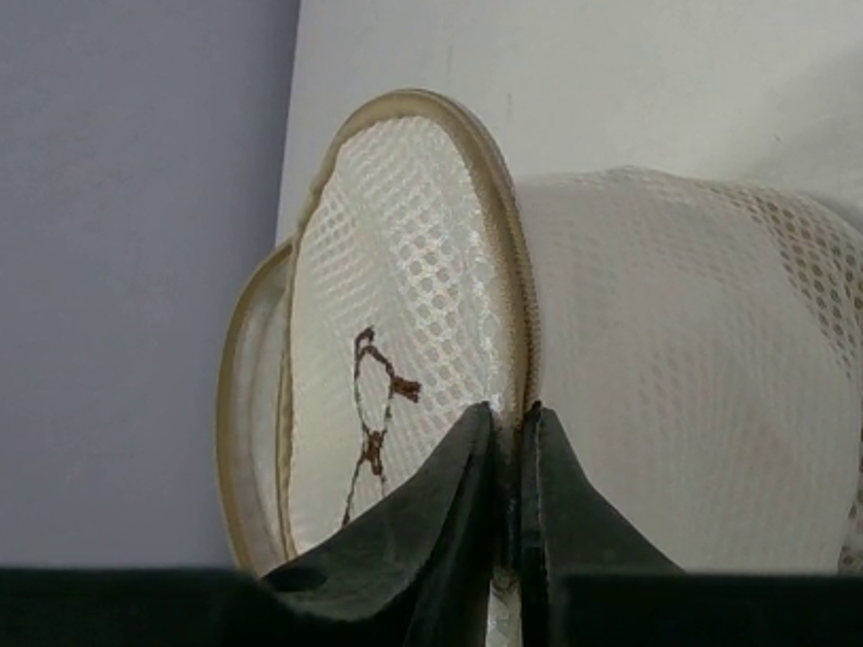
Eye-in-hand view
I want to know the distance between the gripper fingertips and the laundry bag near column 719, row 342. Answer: Roughly 68 mm.
